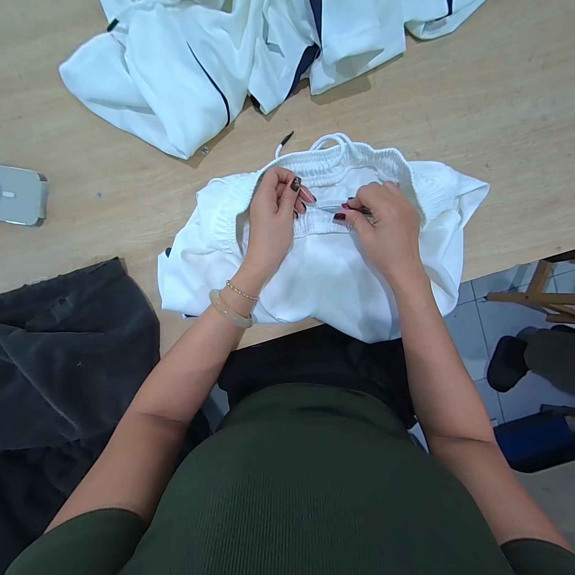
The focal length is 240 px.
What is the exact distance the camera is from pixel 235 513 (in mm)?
197

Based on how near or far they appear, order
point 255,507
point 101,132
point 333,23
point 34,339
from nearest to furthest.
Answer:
point 255,507, point 333,23, point 34,339, point 101,132

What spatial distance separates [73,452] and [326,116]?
638mm

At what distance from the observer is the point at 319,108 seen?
36.0 centimetres

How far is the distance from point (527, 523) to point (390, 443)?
0.378ft

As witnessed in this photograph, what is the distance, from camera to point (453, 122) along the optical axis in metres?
0.363

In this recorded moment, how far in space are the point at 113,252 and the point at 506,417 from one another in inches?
68.81

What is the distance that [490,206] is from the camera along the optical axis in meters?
0.377

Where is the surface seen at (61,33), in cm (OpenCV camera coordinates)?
(-30.9, -34.7, 33.5)

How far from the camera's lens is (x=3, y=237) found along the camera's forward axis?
0.351 metres

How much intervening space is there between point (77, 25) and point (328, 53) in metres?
0.352

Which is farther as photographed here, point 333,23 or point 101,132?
point 101,132

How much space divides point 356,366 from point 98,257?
0.416 meters

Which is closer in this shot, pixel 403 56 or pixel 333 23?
pixel 333 23

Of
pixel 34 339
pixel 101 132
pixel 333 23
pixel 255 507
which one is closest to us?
pixel 255 507

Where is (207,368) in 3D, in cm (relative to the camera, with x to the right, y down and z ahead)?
(-9.9, 10.0, 30.3)

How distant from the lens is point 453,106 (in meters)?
0.363

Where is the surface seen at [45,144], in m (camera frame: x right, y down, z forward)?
(-0.346, -0.204, 0.349)

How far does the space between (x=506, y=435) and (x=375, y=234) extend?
5.251 feet

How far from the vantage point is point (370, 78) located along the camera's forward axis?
357 millimetres

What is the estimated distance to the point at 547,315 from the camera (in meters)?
1.196

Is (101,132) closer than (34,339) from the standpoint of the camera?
No

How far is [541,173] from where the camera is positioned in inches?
14.74
